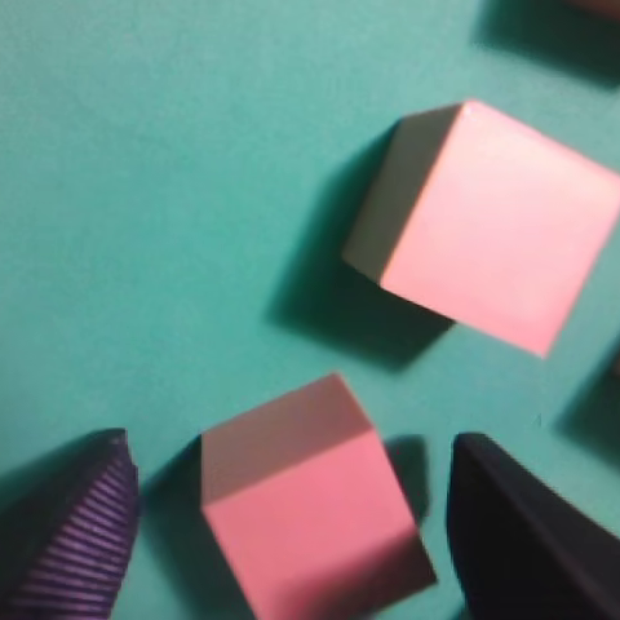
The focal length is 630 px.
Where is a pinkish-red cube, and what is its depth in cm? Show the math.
Location: (311, 517)
Endpoints: (221, 551), (394, 474)
Size in pixels = sqrt((394 - 221)**2 + (551 - 474)**2) = 189 px
Physical size ~ 3.0 cm
Distance = focal length * physical size / size in pixels = 630 * 3.0 / 189 = 10.0 cm
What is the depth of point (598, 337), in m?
0.137
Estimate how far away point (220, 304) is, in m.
0.123
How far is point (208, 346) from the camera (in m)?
0.124
